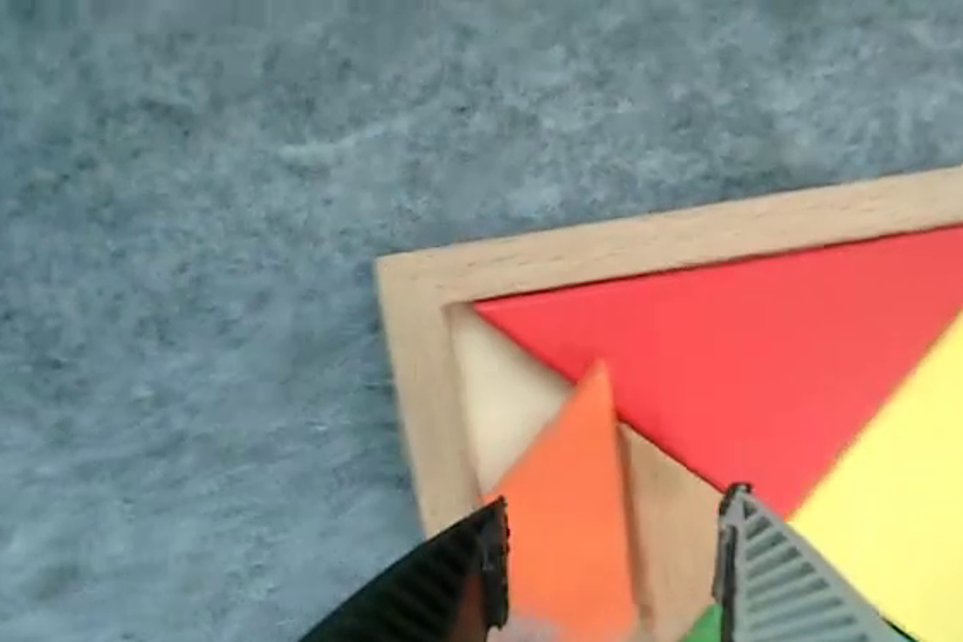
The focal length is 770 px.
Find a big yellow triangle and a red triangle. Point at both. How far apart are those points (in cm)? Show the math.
Big yellow triangle: pixel (924, 514), depth ≈ 13.9 cm
Red triangle: pixel (752, 364), depth ≈ 13.3 cm
Difference across the image ≈ 4.2 cm
Depth difference = 13.9 - 13.3 = 0.6 cm
Distance = sqrt(difference across the image^2 + depth difference^2) = sqrt(4.2^2 + 0.6^2) = 4.2 cm
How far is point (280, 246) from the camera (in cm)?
13.8
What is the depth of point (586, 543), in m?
0.141
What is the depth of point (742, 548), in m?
0.109
